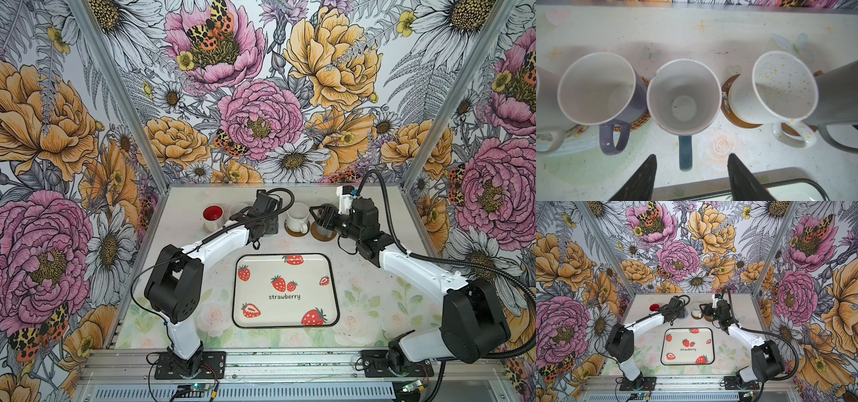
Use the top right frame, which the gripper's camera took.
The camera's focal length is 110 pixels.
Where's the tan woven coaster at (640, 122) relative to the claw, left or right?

The tan woven coaster at (640, 122) is positioned to the gripper's left.

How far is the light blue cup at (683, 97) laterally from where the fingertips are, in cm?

Lining my fingers up with the light blue cup at (683, 97) takes a sideways move of 1.5cm left.

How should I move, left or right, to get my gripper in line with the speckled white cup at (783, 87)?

Relative to the gripper, the speckled white cup at (783, 87) is on the right.

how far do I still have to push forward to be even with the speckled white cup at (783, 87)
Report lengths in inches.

Only counting the approach direction, the speckled white cup at (783, 87) is forward of the fingertip plane by 4.4in.

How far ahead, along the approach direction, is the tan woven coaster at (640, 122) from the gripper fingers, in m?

For the fingertips to be even with the tan woven coaster at (640, 122), the arm must advance 0.110m.

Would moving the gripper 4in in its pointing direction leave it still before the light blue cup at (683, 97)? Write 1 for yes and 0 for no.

1

